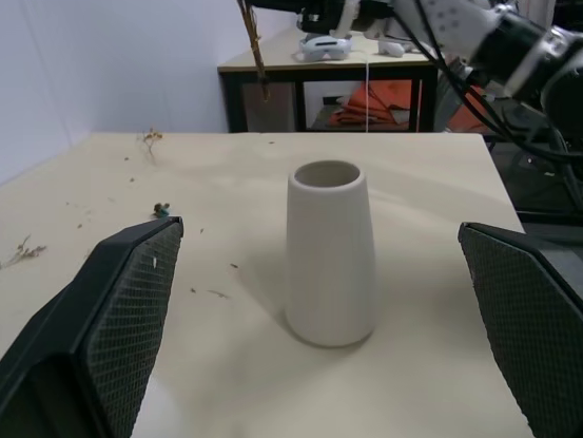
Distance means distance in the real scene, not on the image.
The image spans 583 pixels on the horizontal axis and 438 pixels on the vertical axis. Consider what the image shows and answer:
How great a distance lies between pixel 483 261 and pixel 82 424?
83 millimetres

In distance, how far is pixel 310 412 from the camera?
27.4 centimetres

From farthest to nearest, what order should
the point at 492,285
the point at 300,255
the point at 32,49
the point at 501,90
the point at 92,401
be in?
1. the point at 32,49
2. the point at 501,90
3. the point at 300,255
4. the point at 492,285
5. the point at 92,401

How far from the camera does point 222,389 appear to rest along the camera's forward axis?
0.291 m

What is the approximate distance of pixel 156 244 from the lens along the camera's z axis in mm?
86

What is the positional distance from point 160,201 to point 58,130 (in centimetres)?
36.7

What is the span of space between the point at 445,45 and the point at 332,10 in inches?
4.21

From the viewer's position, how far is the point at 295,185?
27.7 centimetres

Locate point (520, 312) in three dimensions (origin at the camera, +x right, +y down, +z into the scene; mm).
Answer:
(43, 18, 78)

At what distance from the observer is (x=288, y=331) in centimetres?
33.2

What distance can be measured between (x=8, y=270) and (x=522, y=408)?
0.495 m

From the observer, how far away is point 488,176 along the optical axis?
543 mm

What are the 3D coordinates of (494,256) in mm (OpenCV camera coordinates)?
(43, 8, 88)

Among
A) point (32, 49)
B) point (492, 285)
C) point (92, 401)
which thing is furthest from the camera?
point (32, 49)

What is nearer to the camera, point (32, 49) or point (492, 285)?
point (492, 285)

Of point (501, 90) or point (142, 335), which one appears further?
point (501, 90)

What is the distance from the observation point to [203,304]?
36.7 cm

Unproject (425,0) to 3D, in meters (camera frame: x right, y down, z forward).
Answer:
(0.119, -0.195, 0.362)

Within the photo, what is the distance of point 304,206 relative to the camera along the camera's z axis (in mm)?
276

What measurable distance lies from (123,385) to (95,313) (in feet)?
0.048

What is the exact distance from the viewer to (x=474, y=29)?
13.73 inches

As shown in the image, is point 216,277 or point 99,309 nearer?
point 99,309

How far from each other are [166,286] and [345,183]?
22.0cm
